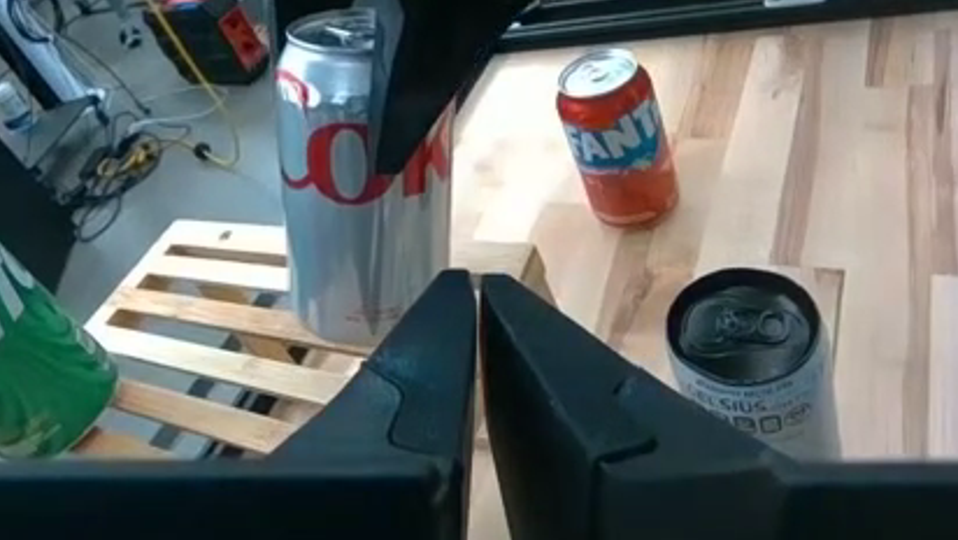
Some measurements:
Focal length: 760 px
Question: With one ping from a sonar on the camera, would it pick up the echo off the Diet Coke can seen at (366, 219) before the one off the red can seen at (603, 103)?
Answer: Yes.

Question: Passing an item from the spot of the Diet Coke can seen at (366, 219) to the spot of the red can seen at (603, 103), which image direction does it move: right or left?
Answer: Right.

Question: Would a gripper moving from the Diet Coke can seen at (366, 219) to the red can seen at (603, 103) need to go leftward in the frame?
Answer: No.

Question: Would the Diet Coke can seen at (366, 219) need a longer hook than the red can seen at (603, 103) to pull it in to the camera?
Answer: No.

